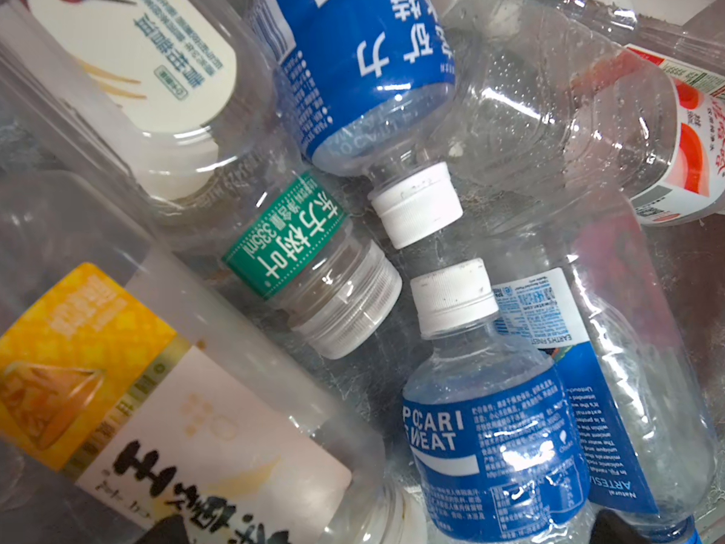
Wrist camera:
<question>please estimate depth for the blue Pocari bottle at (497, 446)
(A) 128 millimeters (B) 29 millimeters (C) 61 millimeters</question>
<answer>A</answer>
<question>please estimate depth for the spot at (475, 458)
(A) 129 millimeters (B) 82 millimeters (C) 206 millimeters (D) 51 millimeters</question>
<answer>A</answer>
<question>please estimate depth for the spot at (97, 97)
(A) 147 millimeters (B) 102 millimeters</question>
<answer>B</answer>
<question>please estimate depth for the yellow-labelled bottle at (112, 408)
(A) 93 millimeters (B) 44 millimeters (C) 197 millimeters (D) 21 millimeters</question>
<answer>A</answer>
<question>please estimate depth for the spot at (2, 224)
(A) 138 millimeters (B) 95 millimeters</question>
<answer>B</answer>
